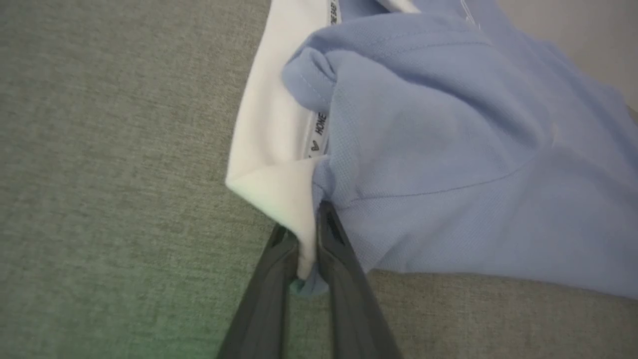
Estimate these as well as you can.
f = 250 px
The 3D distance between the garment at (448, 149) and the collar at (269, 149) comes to 9 cm.
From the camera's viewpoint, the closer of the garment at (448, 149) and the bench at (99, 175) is the bench.
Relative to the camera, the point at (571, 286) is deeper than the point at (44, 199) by 6 cm.
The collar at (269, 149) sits 10 cm from the camera.
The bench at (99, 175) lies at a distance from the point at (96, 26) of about 8 cm.
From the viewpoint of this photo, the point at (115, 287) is 8 cm away.
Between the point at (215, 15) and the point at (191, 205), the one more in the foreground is the point at (191, 205).
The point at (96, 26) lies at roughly 12 cm from the camera.
